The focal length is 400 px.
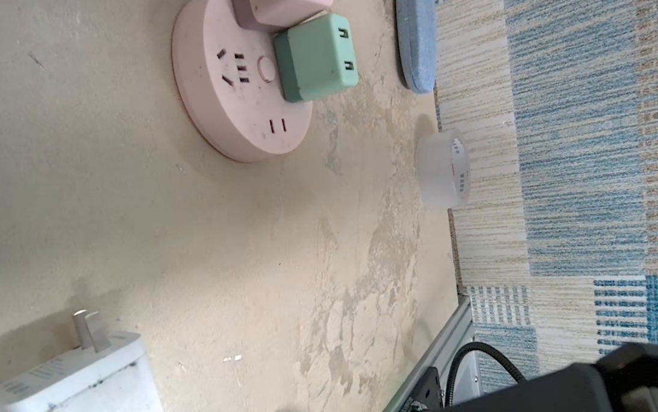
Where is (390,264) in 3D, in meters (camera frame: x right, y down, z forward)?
(0.069, 0.064, 0.458)

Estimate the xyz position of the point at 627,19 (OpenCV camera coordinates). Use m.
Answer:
(0.375, -0.215, 0.544)

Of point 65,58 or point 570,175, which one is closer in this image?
point 65,58

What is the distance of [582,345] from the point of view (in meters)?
0.624

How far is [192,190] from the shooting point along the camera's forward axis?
0.243m

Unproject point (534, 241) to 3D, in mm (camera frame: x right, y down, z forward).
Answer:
(322, 55, 641)

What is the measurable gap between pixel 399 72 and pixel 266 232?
0.319 metres

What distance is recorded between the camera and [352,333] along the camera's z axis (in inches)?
14.83

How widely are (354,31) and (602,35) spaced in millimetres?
356

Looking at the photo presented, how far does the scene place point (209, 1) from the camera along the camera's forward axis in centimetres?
23.2

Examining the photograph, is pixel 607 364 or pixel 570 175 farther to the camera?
pixel 570 175

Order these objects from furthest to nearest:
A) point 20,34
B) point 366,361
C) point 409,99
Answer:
point 409,99, point 366,361, point 20,34

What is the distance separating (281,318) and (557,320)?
536 mm

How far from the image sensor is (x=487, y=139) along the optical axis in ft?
2.152

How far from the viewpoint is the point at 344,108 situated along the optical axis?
1.333ft

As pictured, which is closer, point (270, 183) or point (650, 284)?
point (270, 183)

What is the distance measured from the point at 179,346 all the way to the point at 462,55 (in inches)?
23.61

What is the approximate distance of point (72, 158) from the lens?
0.189 metres

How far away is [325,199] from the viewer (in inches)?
14.20

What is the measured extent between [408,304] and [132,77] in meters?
0.378

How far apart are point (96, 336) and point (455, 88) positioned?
0.629 m

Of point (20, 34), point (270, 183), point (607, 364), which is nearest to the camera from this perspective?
point (607, 364)

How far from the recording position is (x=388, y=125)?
48.7 centimetres
